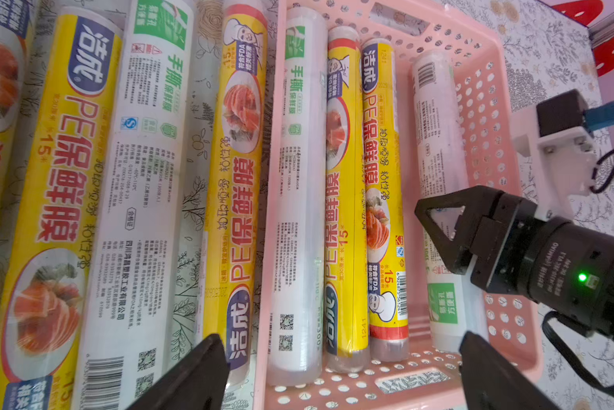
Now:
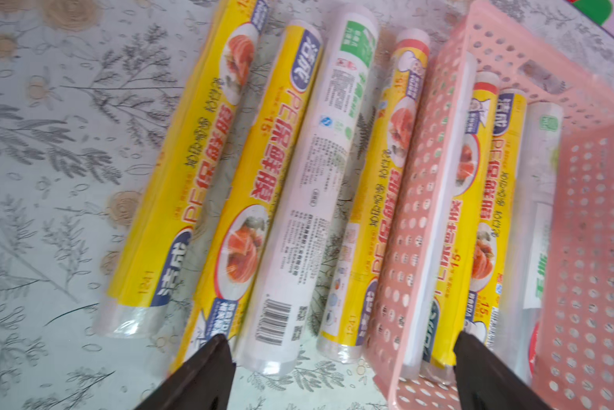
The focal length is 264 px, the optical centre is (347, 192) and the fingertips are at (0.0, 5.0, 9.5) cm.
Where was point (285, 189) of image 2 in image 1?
[98, 218]
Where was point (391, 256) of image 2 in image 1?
[262, 254]
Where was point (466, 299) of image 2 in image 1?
[366, 273]
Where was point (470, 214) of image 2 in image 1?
[351, 184]
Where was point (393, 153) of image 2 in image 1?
[233, 139]
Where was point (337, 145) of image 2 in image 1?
[151, 148]
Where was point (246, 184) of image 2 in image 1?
[29, 228]
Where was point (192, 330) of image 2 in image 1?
out of view
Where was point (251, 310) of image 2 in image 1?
[76, 379]
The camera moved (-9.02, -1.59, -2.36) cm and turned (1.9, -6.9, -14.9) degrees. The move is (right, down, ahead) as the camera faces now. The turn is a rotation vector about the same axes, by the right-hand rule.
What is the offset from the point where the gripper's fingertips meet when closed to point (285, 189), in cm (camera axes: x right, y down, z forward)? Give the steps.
Match in image 1: (98, 218)
Lens distortion: small
Corrected for the turn = (98, 218) rotated by (-1.9, 6.9, 14.9) degrees = (152, 169)
Disparity in x = 152 - 285 = -133 px
Pixels from centre = 152 - 347 = -195 px
Depth = (focal length · move right - pixels from centre · move ahead) / disparity = (264 · (-9.02) - (-195) · (-2.36)) / (-133) = (-2381.28 - 460.2) / (-133) = -2841.48 / (-133) = 21.4 cm
Right of the camera = (x - centre x) · depth / focal length = (285 - 347) · 21.4 / 264 = -5.0 cm
Down from the camera = (y - centre y) · depth / focal length = (189 - 192) · 21.4 / 264 = -0.2 cm
Offset = (right, down, depth) - fingertips = (-5.0, -0.2, 21.4) - (0.0, 5.0, 9.5) = (-5.0, -5.2, 11.9) cm
Between the fingers? no
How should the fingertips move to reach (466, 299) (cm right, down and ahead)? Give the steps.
Match in image 1: (366, 273)
Lens distortion: small
Corrected for the turn = (366, 273) rotated by (-1.9, 6.9, 14.9) degrees = (375, 290)
Disparity in x = 375 - 466 = -91 px
Pixels from centre = 375 - 347 = 28 px
Depth = (focal length · move right - pixels from centre · move ahead) / disparity = (264 · (-9.02) - 28 · (-2.36)) / (-91) = (-2381.28 - (-66.08)) / (-91) = -2315.2 / (-91) = 25.4 cm
Right of the camera ≈ 11.5 cm
Down from the camera ≈ 9.6 cm
Offset = (right, down, depth) - fingertips = (11.5, 9.6, 25.4) - (0.0, 5.0, 9.5) = (11.5, 4.6, 15.9) cm
Between the fingers? no
